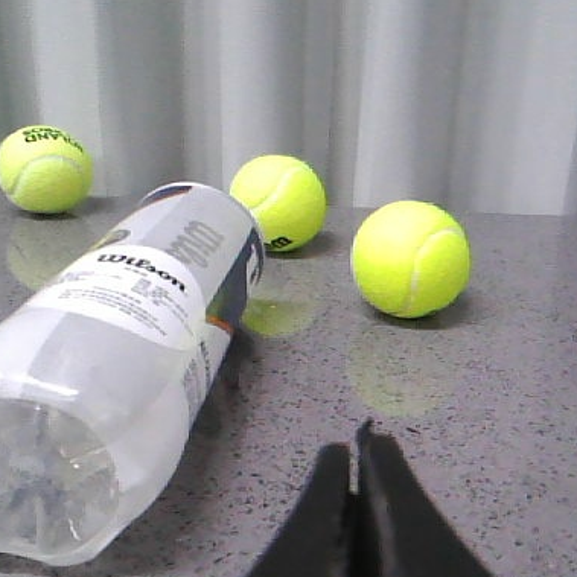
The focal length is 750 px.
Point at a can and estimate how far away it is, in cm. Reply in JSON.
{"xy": [92, 384], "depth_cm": 21.9}
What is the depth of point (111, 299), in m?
0.254
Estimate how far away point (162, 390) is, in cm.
24.0
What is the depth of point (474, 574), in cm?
7.7
